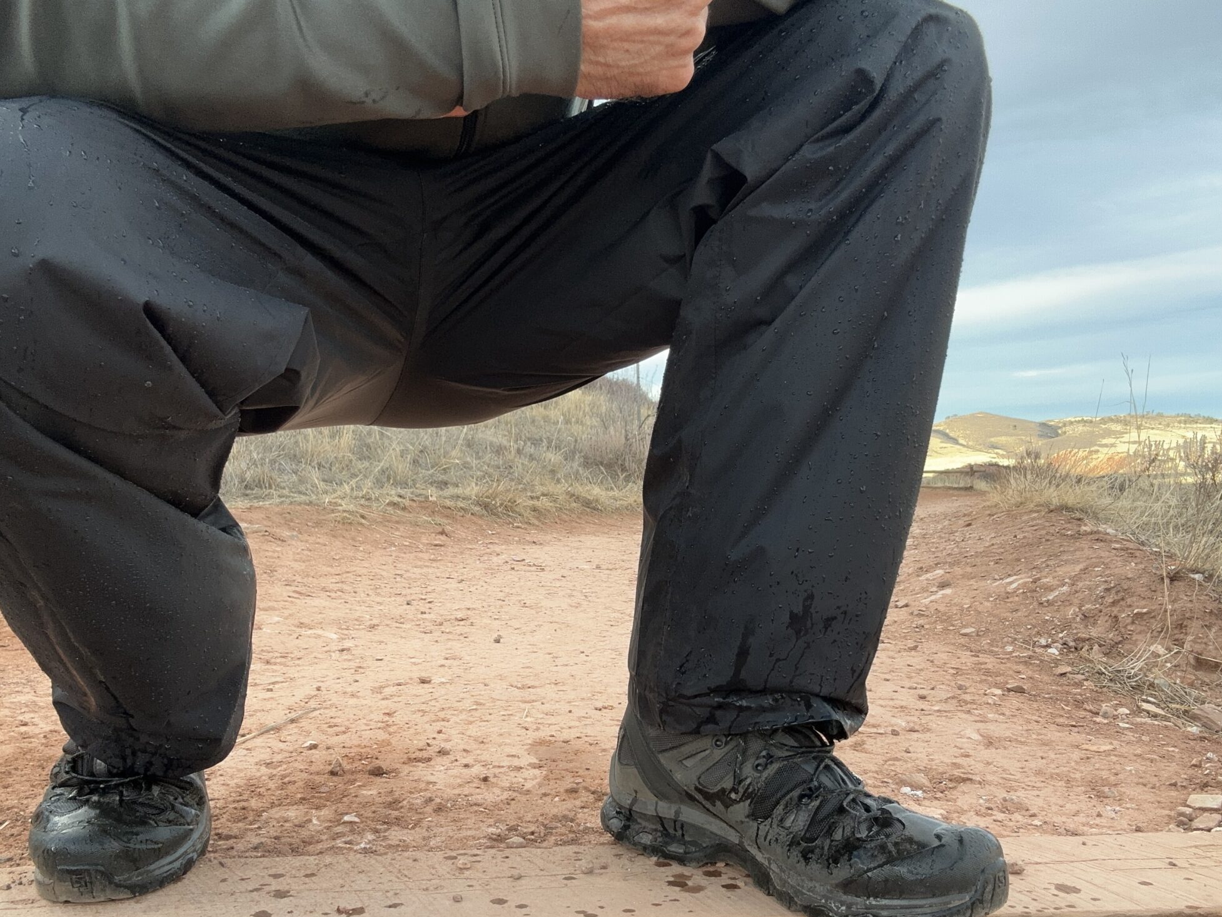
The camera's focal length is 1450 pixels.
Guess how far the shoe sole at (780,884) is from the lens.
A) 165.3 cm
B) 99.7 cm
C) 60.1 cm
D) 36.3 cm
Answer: B) 99.7 cm
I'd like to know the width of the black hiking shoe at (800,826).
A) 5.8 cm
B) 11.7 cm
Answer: B) 11.7 cm
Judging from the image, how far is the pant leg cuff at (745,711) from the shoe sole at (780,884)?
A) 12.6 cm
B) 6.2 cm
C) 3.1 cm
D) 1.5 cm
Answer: A) 12.6 cm
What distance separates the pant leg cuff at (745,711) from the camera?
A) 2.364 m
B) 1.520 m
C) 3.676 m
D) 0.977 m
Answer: D) 0.977 m
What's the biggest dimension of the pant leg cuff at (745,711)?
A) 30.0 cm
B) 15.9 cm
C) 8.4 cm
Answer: B) 15.9 cm
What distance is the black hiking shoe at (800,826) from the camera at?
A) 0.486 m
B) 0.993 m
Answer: B) 0.993 m
